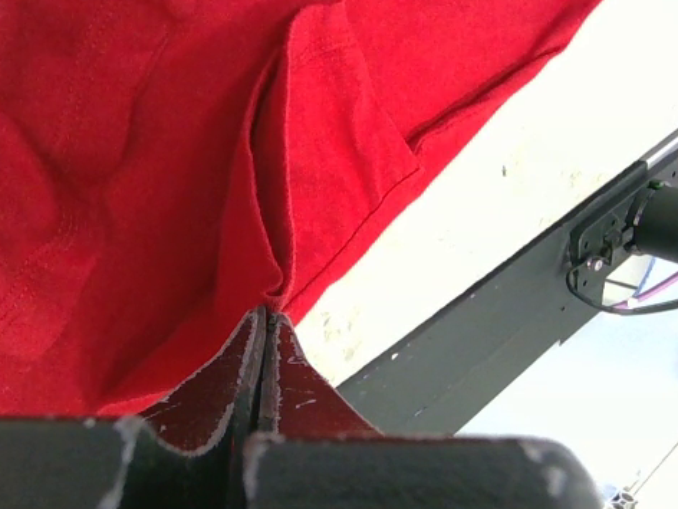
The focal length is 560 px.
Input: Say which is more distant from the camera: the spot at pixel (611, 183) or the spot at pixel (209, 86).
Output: spot at pixel (611, 183)
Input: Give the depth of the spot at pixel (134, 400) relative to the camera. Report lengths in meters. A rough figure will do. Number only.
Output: 0.25
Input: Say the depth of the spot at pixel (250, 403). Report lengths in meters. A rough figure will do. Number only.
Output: 0.09
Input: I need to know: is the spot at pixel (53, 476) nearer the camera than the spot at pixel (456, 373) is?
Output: Yes
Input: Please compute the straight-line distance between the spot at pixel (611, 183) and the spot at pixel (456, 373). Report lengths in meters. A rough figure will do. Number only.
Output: 0.22
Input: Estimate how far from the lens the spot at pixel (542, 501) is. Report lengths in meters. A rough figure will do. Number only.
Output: 0.03
